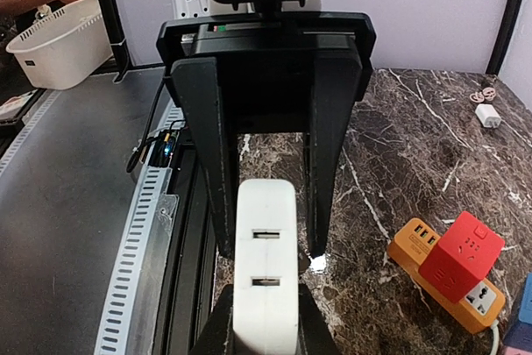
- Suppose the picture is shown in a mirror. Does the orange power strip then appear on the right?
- No.
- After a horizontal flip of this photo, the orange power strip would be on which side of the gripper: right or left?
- Left.
